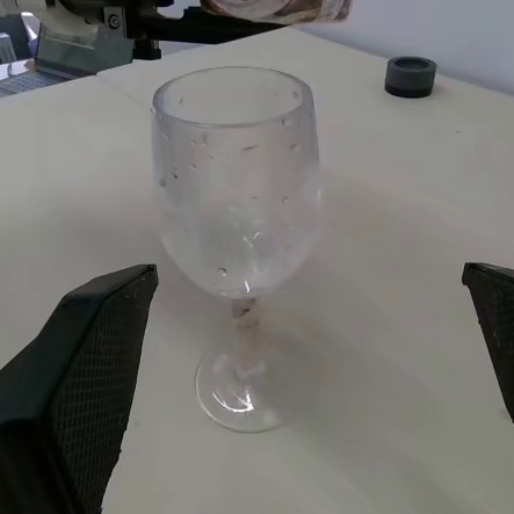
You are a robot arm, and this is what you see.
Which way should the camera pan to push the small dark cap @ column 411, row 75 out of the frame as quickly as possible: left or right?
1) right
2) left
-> 2)
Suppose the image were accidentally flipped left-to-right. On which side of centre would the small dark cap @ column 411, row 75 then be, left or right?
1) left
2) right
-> 1)
